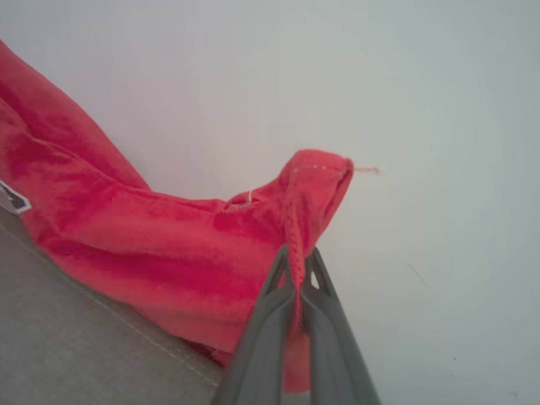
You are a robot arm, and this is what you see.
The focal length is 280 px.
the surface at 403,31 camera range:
20.9 centimeters
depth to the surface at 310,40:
17.6 centimeters
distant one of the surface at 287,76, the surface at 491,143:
The surface at 287,76
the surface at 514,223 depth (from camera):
16.8 centimeters
